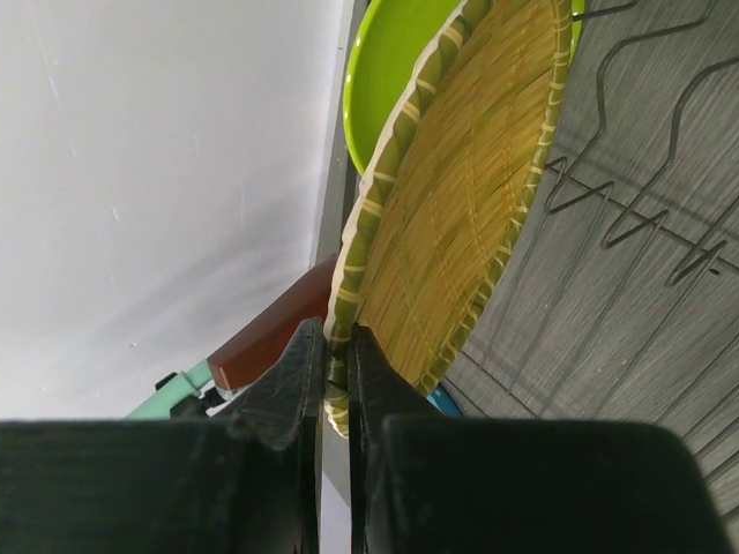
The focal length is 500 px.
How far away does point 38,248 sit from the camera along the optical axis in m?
0.41

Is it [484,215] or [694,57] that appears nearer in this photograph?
[484,215]

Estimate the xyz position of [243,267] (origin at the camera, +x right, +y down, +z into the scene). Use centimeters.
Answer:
(-15.5, -1.2, 60.3)

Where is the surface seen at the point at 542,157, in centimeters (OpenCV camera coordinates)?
(7.0, -4.9, 20.7)

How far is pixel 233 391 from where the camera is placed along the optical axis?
428 mm

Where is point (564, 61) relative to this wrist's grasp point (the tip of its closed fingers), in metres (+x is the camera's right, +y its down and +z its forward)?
(0.079, -0.094, 0.031)

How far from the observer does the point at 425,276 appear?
7.09 inches

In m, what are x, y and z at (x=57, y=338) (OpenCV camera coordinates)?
(-0.319, 0.063, 0.492)

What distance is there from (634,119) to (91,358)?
0.56 metres

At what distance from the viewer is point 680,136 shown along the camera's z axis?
0.27 meters

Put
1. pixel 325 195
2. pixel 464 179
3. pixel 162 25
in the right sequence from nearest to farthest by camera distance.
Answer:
pixel 464 179 → pixel 162 25 → pixel 325 195

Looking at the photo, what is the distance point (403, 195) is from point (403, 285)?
3.5cm

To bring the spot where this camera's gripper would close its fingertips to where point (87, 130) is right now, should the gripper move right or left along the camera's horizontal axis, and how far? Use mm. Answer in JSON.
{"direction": "left", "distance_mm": 207}

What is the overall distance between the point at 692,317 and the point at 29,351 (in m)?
0.56

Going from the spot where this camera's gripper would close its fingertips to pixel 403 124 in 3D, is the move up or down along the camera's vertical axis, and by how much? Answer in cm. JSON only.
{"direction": "up", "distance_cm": 5.2}

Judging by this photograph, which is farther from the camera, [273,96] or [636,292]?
[273,96]

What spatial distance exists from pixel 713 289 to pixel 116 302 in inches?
20.07

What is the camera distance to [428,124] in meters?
0.14

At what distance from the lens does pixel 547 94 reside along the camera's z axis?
18.6 centimetres

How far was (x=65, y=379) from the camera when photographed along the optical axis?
53.8 cm

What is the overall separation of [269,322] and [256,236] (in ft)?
0.52

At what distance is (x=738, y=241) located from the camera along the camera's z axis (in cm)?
26.4

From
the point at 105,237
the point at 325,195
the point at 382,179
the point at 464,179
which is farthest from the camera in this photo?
the point at 325,195

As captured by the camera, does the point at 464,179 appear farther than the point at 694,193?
No

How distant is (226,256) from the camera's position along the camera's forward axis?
0.57m

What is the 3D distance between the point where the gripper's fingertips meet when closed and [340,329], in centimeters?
2.4

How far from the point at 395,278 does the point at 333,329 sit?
44mm
